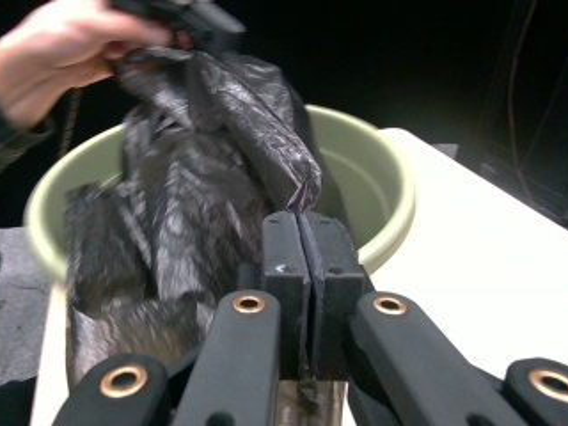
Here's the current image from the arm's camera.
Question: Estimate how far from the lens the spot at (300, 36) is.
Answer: Roughly 121 cm.

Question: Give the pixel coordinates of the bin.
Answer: (387, 194)

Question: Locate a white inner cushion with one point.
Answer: I can't answer that: there isn't a white inner cushion in the photo.

